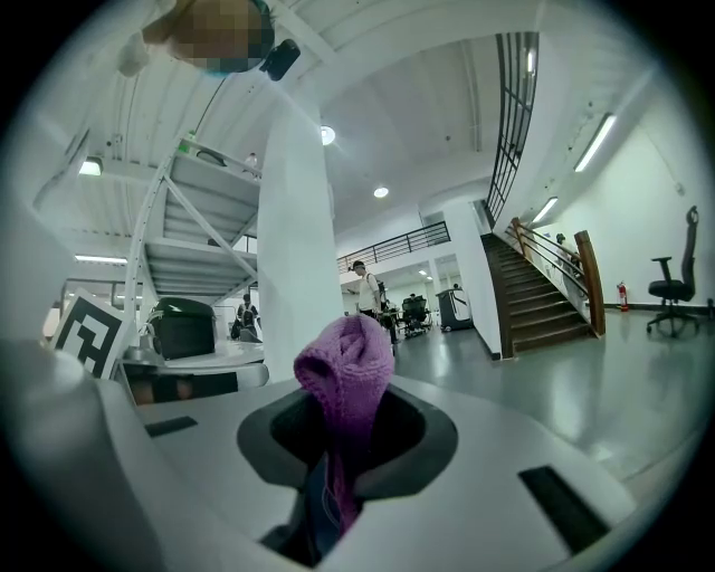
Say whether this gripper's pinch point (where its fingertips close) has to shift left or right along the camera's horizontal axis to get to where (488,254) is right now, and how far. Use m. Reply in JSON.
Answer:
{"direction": "right", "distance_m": 1.549}

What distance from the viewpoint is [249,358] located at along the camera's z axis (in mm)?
531

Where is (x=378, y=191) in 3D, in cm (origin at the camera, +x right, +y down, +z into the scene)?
(81.5, -325.7, 523.9)

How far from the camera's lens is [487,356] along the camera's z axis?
1.685m

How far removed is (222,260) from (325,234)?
1.477ft

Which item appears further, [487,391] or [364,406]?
[487,391]

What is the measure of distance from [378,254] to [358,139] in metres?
3.795

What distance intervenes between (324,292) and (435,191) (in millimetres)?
5889

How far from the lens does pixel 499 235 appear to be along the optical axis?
3.707 metres

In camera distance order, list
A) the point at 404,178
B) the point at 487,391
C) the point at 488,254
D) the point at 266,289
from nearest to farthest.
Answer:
1. the point at 266,289
2. the point at 487,391
3. the point at 488,254
4. the point at 404,178

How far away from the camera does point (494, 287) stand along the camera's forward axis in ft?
5.161

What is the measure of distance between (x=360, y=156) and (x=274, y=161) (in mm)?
4829

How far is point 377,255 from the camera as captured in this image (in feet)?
20.454

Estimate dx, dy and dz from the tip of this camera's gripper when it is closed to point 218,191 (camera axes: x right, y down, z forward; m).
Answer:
(-0.693, -0.551, 0.557)

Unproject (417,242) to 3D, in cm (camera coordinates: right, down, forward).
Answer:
(213.5, -151.8, 541.9)

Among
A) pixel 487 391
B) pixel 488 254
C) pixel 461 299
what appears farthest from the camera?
pixel 461 299

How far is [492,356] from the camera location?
1.585 metres

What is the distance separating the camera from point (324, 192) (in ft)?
2.360

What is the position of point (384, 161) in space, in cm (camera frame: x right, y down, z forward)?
(93.2, -383.0, 438.4)

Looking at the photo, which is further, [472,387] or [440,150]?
[440,150]

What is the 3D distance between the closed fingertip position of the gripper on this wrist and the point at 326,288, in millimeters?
513

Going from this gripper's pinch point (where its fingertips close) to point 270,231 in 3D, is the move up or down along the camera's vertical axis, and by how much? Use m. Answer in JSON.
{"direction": "up", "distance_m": 0.256}

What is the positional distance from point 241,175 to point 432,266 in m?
5.413

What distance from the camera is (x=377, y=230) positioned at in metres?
6.234

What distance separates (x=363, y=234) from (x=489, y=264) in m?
5.383

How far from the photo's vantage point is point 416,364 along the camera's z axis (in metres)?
2.175

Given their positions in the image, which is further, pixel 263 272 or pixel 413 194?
pixel 413 194
